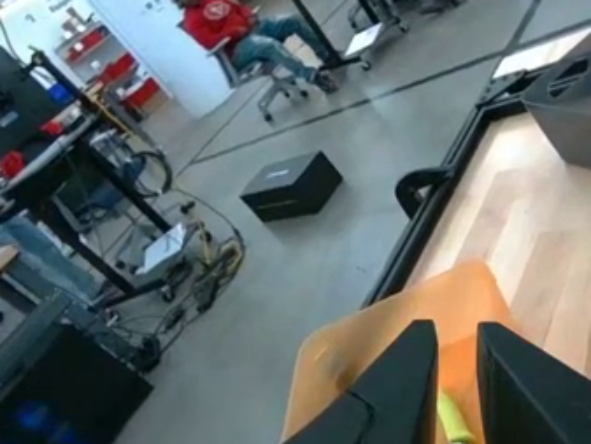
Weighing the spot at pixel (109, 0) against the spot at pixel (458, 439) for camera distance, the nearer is the spot at pixel (458, 439).
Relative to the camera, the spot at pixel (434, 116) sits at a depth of 2.94 m.
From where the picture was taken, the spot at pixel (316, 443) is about 0.06 m away.
